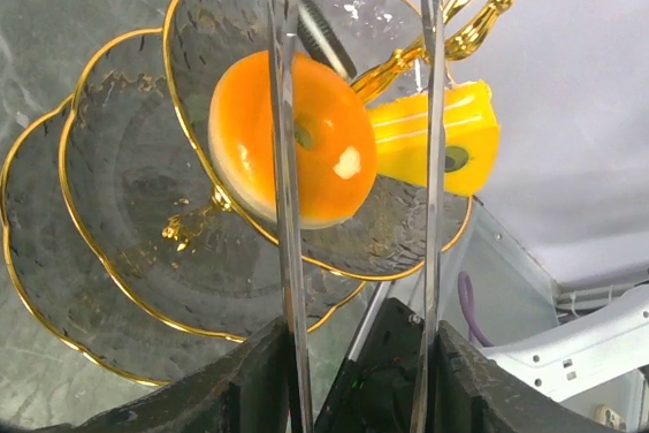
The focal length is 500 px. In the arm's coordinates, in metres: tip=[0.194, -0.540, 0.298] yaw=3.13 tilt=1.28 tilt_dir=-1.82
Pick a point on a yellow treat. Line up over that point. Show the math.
Yellow treat: at (399, 119)
Where the gripper would land: (139, 379)
Error right in the image ≈ 0.029 m
Error up in the image ≈ 0.093 m
Image right, in the arm's axes = (cos(yaw), sin(yaw)) = (cos(3.13), sin(3.13)) = (-1.000, 0.012)
Image up, in the arm's axes = (-sin(yaw), cos(yaw)) = (-0.012, -1.000)
Move = error right × image right + error up × image up = 0.029 × (-1.000, 0.012) + 0.093 × (-0.012, -1.000) = (-0.030, -0.093) m
New position = tip + move = (0.194, -0.540) + (-0.030, -0.093) = (0.164, -0.633) m
Distance to move = √((-0.030)² + (-0.093)²) = 0.098 m
Lined up already (within 0.02 m)? 0.098 ≥ 0.02, so no
